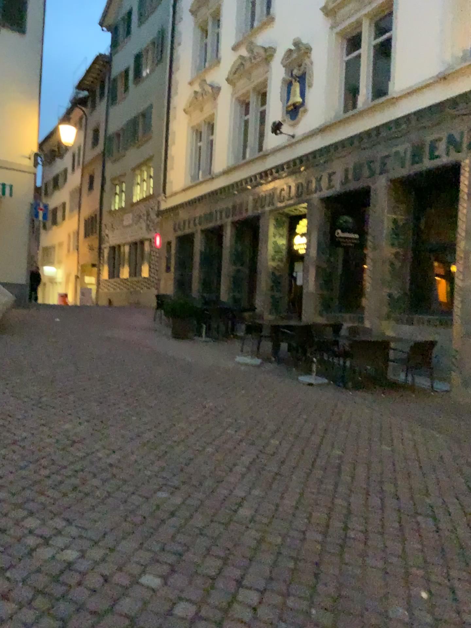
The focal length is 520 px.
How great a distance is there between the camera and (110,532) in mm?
2643

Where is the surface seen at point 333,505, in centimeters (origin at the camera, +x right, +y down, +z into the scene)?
(64, 128, 335)

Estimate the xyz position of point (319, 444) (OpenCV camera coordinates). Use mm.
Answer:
(764, 1239, 4688)

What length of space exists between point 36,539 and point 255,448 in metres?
2.15

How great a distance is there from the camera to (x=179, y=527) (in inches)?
110

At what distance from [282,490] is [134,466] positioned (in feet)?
3.34

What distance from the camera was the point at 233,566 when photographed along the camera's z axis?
2.49m

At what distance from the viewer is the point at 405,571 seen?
8.61 feet

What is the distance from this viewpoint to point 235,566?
8.18 ft

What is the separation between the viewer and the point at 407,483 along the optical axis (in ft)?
12.8

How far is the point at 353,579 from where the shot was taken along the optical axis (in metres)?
2.51

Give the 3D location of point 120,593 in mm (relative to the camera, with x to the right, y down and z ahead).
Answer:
(-479, 1199, 2168)

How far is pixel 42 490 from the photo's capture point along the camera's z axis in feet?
9.88

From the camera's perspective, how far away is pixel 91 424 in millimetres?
4285
